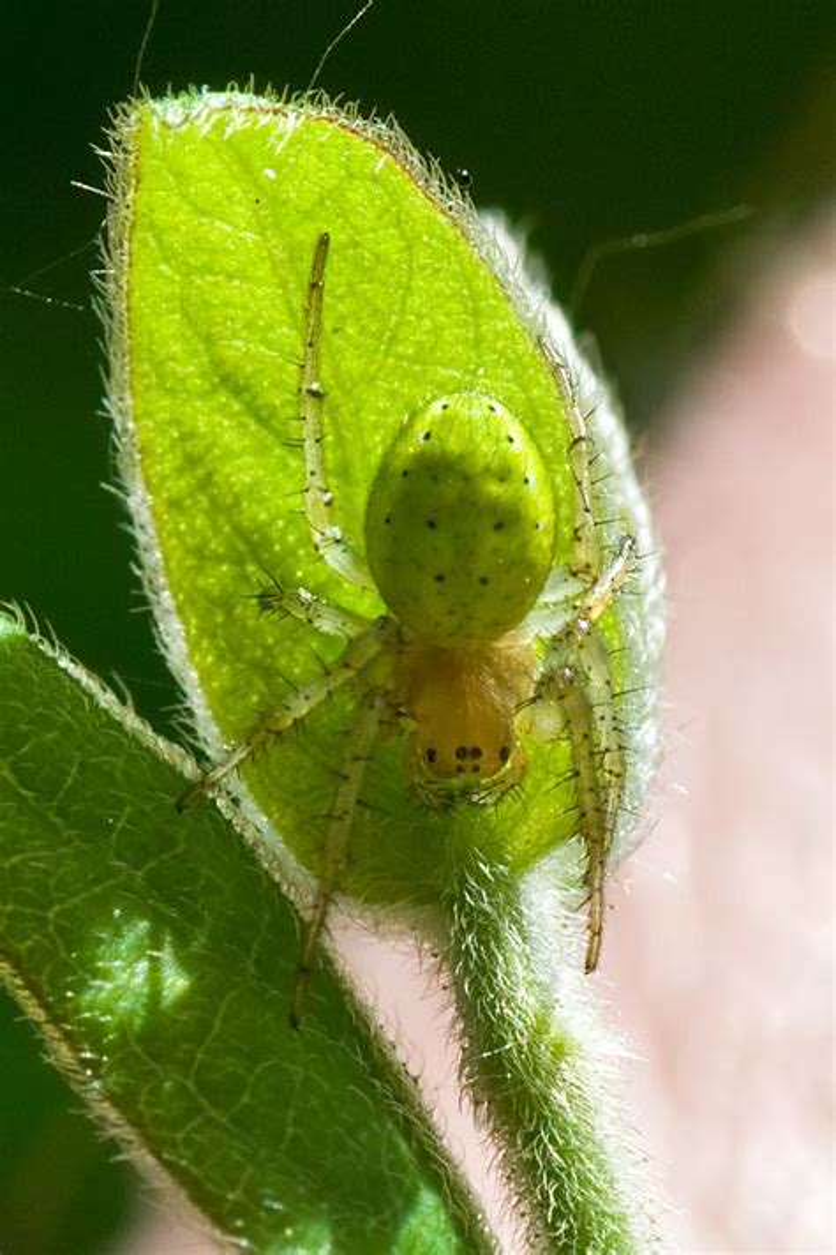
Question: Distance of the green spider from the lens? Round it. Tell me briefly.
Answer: Maybe 5 centimeters.

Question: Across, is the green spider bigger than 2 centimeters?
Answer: No.

